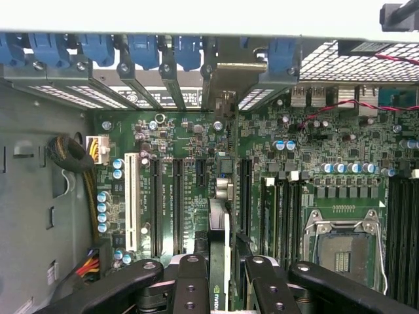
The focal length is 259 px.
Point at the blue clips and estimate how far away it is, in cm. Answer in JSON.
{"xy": [147, 49], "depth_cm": 11.0}
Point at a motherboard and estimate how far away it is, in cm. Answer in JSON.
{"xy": [326, 170], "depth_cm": 23.9}
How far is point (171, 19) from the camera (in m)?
0.08
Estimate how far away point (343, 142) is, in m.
0.24
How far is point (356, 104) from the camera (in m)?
0.21
